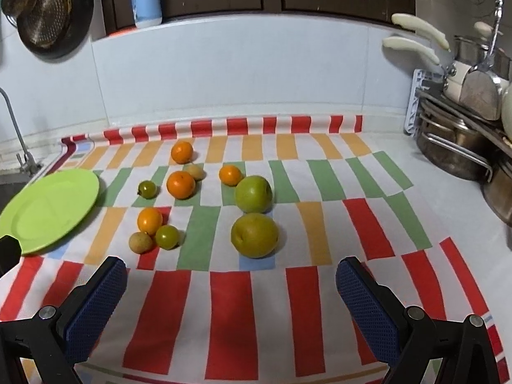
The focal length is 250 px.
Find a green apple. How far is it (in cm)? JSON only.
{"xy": [254, 232], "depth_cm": 25.0}
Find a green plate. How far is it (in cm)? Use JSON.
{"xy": [48, 208], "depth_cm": 35.7}
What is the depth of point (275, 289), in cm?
23.6
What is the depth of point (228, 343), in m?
0.19
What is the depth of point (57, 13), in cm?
34.1
